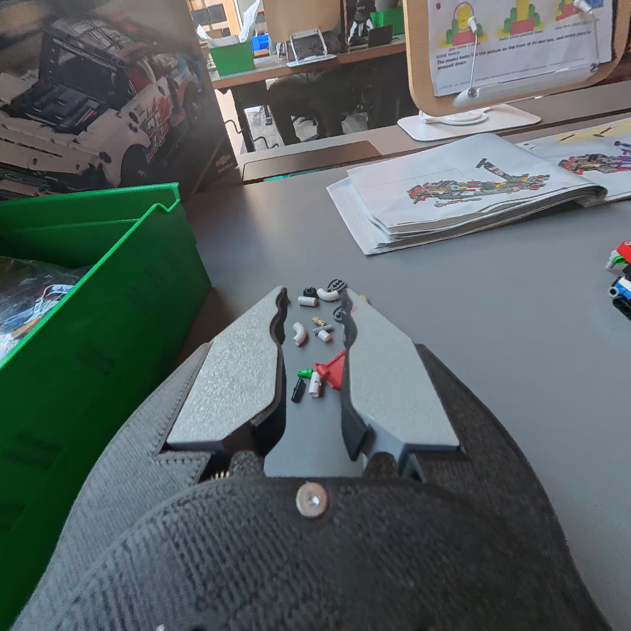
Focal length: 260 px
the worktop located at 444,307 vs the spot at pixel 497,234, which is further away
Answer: It's the spot at pixel 497,234.
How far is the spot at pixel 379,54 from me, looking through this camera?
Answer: It's roughly 128.4cm from the lens.
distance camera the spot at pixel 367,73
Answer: Close to 147.6cm.
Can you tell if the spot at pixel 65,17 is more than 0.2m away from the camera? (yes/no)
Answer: yes
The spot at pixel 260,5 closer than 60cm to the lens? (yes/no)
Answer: no
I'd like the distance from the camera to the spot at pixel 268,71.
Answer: It's 128.1cm away.
